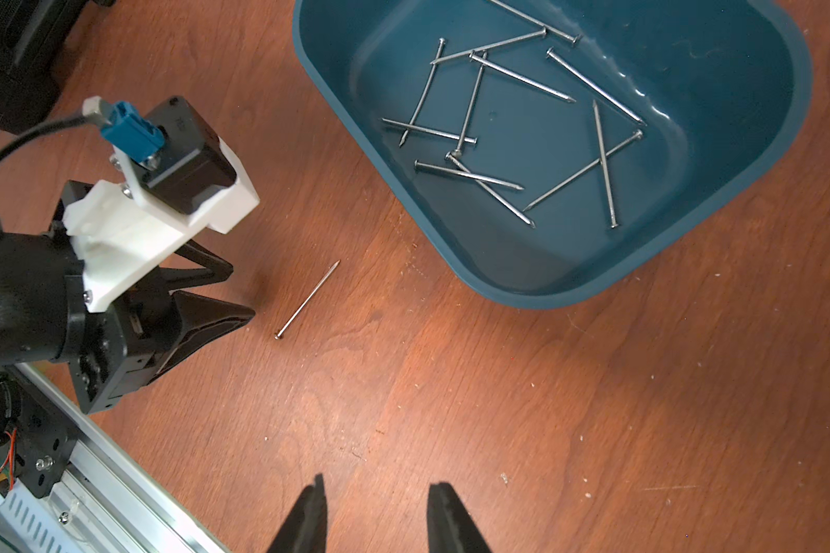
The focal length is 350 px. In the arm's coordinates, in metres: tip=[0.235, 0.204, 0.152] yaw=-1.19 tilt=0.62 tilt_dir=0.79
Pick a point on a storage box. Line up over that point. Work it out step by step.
Storage box: pixel (735, 136)
Where the gripper would land: (442, 413)
Error right in the image ≈ 0.148 m
Error up in the image ≈ 0.138 m
Image right, in the arm's axes = (cos(yaw), sin(yaw)) = (cos(-1.19), sin(-1.19)) = (0.372, -0.928)
Image up, in the arm's axes = (-sin(yaw), cos(yaw)) = (0.928, 0.372)
Move = error right × image right + error up × image up = 0.148 × (0.372, -0.928) + 0.138 × (0.928, 0.372) = (0.183, -0.086) m
Target = tip + move = (0.235, 0.204) + (0.183, -0.086) = (0.418, 0.118) m
Distance to move = √(0.183² + (-0.086)²) = 0.202 m
Lined up before moving (within 0.02 m)? 0.202 ≥ 0.02, so no
